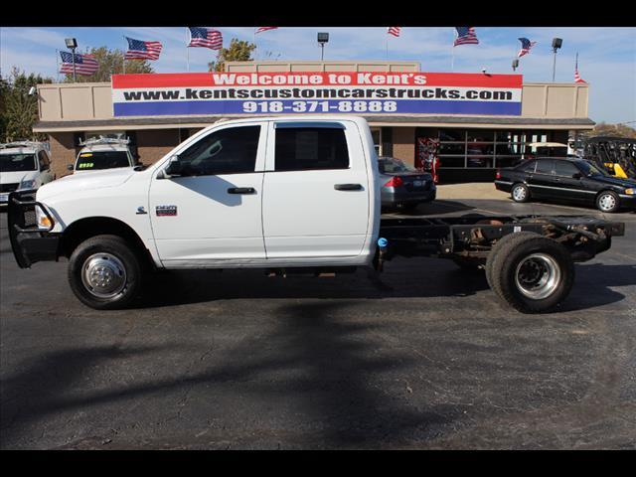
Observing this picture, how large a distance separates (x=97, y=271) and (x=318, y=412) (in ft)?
11.2

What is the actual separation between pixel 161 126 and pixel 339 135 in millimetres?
16792

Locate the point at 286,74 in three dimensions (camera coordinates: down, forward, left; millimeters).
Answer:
(-6289, 21109, 1197)

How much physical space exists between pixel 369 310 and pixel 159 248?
2399mm

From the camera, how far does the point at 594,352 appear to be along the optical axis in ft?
15.9

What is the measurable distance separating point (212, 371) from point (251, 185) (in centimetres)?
211

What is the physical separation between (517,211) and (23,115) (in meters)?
41.2

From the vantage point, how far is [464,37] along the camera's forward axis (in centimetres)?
2409

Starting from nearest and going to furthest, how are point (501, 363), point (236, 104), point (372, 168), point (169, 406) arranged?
point (169, 406) → point (501, 363) → point (372, 168) → point (236, 104)

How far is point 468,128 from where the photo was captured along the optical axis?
22.3m

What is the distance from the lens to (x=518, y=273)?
5.98m

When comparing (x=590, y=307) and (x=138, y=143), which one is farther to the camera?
(x=138, y=143)

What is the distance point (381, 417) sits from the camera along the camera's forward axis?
3.65 metres

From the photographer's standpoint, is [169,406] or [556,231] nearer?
[169,406]

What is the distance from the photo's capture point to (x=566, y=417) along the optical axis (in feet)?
12.0

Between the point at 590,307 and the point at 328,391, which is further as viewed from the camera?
the point at 590,307

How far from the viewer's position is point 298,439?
3.38m

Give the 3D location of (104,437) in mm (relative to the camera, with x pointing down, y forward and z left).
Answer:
(1245, 3449, 1332)

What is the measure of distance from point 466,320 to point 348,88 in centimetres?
1684

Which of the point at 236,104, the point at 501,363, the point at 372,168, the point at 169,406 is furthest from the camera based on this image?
the point at 236,104

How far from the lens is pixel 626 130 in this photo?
63375 mm

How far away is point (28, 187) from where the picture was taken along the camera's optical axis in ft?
55.3

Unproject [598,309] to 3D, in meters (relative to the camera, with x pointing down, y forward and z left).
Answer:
(0.79, 6.16, -3.13)
